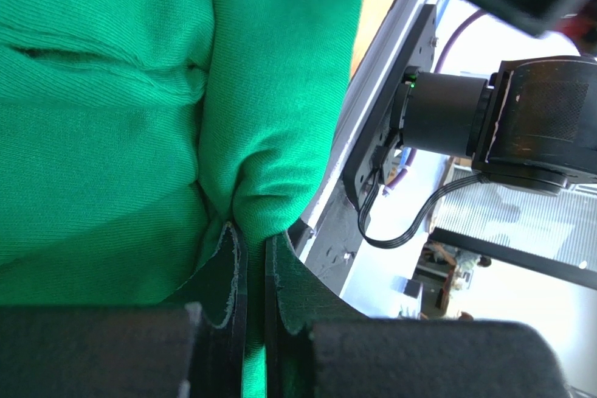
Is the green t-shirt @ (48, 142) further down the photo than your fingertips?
nope
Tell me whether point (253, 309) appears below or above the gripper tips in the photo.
below
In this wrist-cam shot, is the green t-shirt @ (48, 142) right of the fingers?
nope
